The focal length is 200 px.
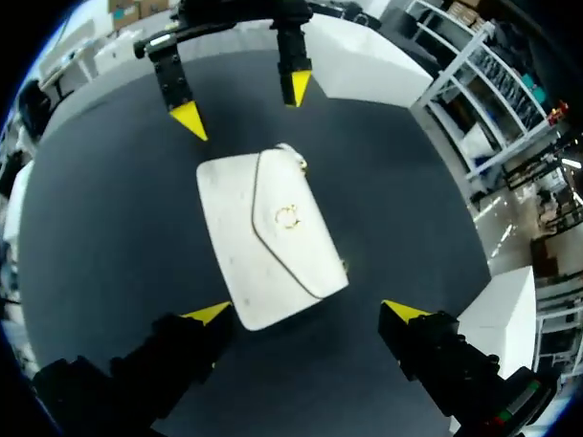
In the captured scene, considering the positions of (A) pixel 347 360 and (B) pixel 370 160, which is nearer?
(A) pixel 347 360

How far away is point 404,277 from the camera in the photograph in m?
0.295

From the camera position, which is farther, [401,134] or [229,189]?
[401,134]

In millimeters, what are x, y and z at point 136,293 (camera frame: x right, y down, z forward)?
(-223, 100, 212)

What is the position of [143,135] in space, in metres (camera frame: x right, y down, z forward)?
(-0.294, -0.167, 0.298)

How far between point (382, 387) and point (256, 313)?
0.254m

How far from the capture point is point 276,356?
222mm

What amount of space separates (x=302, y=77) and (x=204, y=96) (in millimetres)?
312

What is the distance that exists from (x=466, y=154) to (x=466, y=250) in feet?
6.916

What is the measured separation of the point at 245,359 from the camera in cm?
21.3

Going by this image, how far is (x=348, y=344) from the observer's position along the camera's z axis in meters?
0.242

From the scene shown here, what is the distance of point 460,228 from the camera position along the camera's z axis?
0.372 metres

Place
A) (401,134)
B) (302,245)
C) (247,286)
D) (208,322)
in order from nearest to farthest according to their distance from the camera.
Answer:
1. (208,322)
2. (247,286)
3. (302,245)
4. (401,134)

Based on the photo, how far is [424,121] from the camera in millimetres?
1843

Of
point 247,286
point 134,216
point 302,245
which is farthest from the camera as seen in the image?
point 134,216

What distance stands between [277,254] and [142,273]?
20.2cm

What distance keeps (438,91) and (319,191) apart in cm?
281.3

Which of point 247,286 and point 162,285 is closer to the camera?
point 247,286

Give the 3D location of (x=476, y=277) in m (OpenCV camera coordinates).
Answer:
(0.456, 0.141, 0.332)

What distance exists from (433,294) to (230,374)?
36.7cm

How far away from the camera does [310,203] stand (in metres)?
0.248

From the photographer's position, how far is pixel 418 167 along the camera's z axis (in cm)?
40.3

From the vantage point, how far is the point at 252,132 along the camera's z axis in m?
0.338
